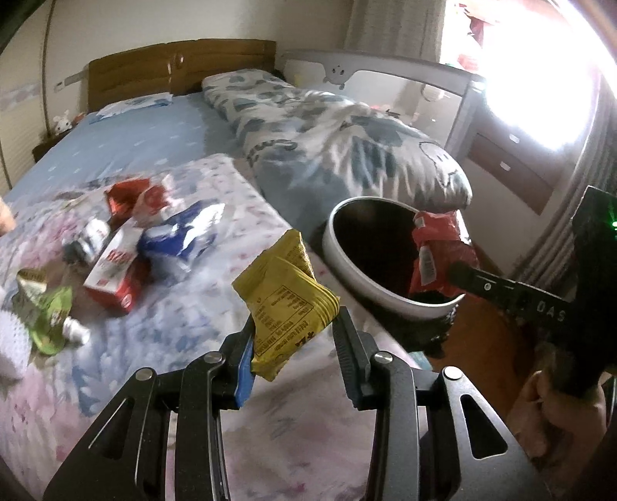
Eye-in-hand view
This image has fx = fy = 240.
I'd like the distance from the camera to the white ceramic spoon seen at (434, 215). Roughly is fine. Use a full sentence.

The camera can't see the white ceramic spoon from here.

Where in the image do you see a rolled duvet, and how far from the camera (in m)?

(347, 154), 0.44 m

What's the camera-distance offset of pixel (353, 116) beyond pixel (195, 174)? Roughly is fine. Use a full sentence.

Pixel (353, 116) is more remote from the camera than pixel (195, 174) by 0.30 m.

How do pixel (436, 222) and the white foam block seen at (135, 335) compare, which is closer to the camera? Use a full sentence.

I don't see any white foam block in this image.

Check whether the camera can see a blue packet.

Yes.

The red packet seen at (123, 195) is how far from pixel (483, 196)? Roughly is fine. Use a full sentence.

A straight line from pixel (483, 196) to the red packet seen at (123, 195) would be 1.76 m long.

